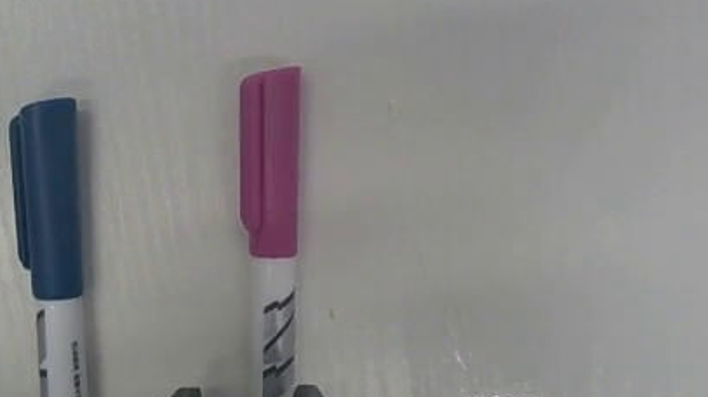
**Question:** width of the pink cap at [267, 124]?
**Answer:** Approximately 1.2 cm

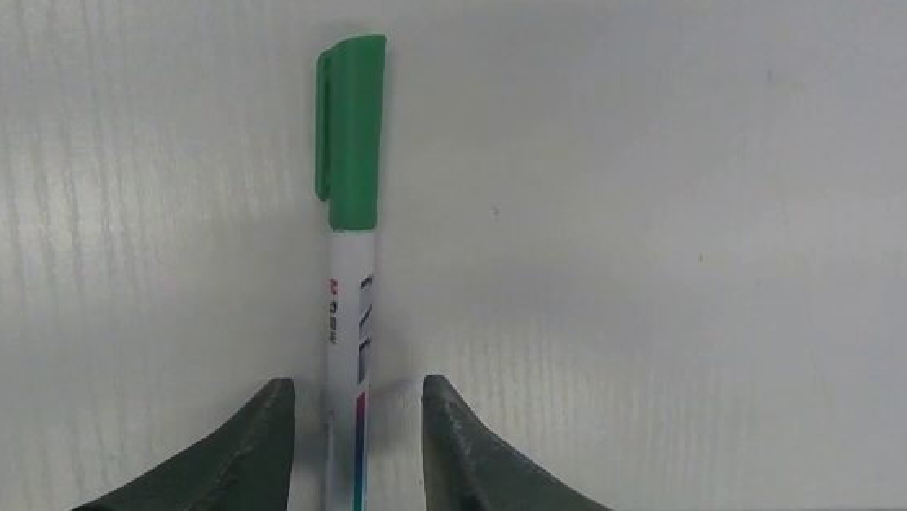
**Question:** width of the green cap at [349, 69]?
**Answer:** Approximately 1.4 cm

